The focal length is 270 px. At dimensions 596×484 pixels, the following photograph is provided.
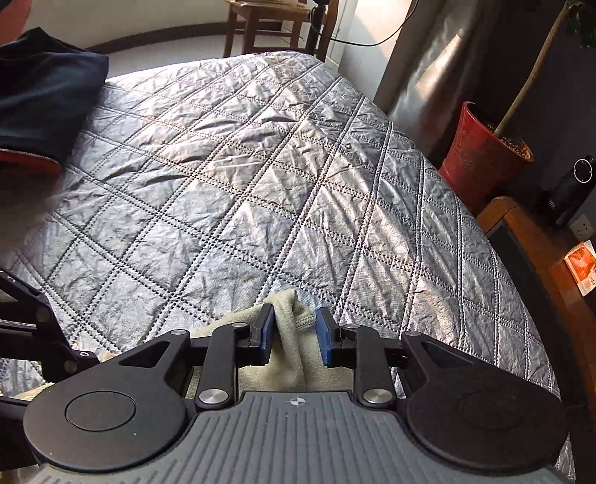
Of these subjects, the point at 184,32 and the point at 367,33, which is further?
the point at 184,32

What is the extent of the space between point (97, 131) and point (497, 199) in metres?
0.779

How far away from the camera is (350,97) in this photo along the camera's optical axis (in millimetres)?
343

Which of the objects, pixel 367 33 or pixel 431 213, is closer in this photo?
pixel 431 213

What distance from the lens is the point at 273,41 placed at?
3.849 feet

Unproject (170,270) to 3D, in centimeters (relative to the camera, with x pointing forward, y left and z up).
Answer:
(16.6, 8.1, -1.4)

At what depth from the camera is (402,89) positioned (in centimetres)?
76.0

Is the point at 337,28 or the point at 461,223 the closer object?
the point at 461,223

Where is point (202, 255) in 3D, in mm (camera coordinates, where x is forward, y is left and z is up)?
(177, 63, -4)

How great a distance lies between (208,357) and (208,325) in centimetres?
8.2

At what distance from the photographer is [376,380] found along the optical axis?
62 millimetres

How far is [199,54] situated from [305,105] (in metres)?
1.471

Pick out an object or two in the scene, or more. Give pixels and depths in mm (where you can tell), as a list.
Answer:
- dark navy garment [44, 100]
- red plant pot [480, 148]: 537 mm
- wooden chair [275, 26]: 1362 mm
- bedspread [242, 167]: 225 mm

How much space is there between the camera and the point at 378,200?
22.7cm

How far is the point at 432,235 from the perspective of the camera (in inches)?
8.99

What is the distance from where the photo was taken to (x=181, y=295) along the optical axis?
0.527 feet

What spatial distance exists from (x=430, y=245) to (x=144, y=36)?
7.260 ft

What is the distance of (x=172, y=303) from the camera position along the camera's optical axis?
15.6cm
